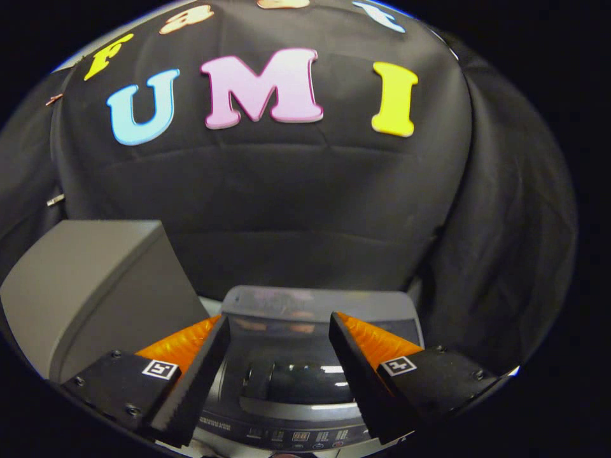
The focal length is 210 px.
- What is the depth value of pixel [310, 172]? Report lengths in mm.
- Roughly 584 millimetres.
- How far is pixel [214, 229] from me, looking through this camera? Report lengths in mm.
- That's 672 millimetres.
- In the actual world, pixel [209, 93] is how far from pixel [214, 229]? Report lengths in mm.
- About 530 millimetres, straight-line.
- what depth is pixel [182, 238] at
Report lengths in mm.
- It's about 685 millimetres away.
